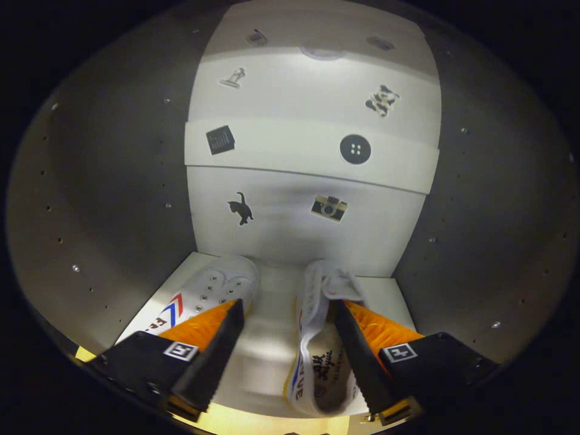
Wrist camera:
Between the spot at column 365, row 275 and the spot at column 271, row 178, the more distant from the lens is the spot at column 365, row 275.
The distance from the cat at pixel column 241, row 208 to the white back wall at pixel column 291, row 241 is 9 centimeters.
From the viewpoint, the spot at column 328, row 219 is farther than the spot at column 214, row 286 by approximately 6 centimeters.
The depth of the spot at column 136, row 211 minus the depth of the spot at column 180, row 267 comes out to -9 centimeters.
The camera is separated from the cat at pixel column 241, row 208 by 28 centimeters.
